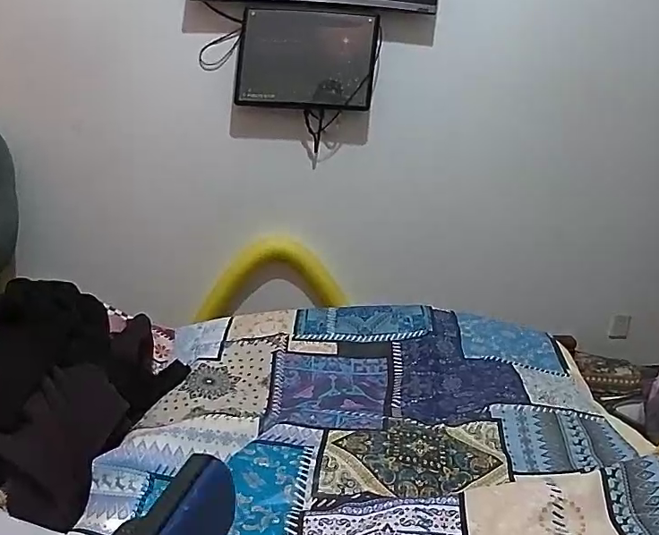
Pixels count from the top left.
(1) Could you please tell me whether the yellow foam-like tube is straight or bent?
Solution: The yellow tube is bent into an arch.
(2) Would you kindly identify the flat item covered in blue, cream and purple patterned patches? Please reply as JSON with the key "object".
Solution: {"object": "patchwork bedspread"}
(3) Which is further off, the yellow arch seen at column 269, row 252 or the bed seen at column 390, row 441?
Solution: the yellow arch
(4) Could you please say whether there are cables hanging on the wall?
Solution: Yes, there are.
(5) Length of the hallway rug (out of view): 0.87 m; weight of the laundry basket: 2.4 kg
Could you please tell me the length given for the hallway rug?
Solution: The hallway rug's length is given as 0.87 m.
